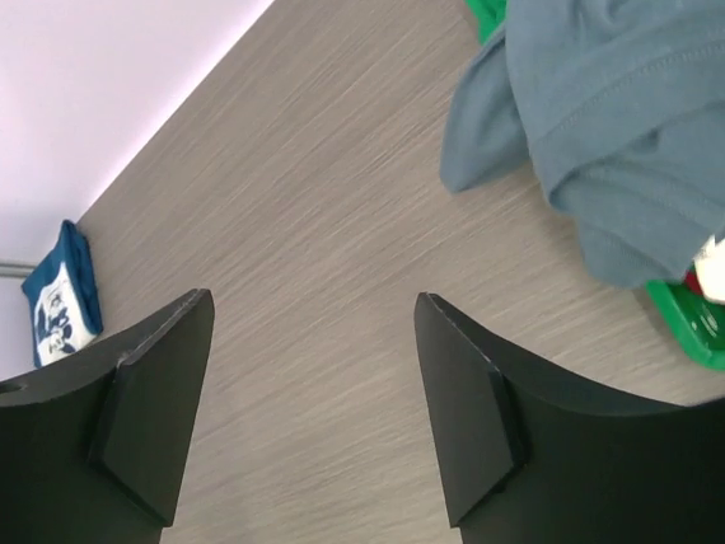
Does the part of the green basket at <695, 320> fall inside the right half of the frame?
Yes.
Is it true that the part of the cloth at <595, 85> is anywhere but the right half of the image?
No.
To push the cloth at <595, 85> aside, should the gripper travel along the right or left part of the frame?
Right.
